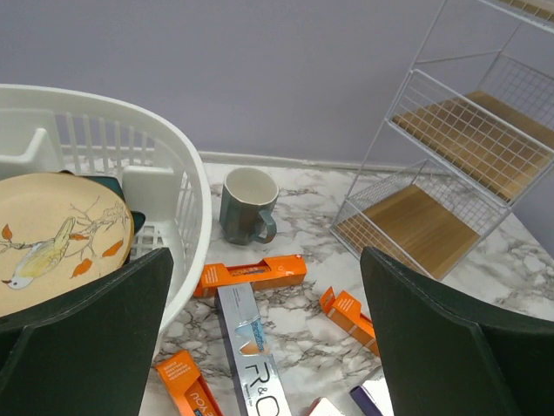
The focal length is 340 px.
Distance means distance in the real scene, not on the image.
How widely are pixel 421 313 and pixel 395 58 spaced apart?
2.188 feet

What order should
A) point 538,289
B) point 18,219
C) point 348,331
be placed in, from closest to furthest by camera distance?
point 18,219, point 348,331, point 538,289

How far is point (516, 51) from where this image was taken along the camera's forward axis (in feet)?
2.253

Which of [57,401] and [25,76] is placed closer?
[57,401]

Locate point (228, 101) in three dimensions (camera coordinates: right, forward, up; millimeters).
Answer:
(-92, 648, 201)

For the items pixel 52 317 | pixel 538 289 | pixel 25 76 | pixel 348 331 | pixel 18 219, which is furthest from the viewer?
pixel 538 289

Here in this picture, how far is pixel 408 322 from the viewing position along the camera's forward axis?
9.7 centimetres

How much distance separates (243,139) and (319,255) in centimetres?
29.7

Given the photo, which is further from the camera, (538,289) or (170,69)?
(538,289)

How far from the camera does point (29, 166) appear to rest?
0.448 m

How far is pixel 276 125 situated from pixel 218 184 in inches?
6.93

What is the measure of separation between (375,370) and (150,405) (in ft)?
0.967

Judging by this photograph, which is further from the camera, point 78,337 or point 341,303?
point 341,303

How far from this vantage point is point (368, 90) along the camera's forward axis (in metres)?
0.687

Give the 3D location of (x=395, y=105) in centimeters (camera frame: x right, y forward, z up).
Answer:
(16.3, 46.9, 14.0)

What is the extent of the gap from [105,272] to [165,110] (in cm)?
35.0

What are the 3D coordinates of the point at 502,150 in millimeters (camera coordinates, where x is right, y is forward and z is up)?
(318, 476, 81)

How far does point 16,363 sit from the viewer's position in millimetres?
62

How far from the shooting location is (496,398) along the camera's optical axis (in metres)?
0.060

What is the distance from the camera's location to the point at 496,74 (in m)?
0.700

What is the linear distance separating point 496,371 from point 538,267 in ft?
2.782

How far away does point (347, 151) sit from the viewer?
0.799m

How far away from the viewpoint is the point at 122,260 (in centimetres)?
40.3
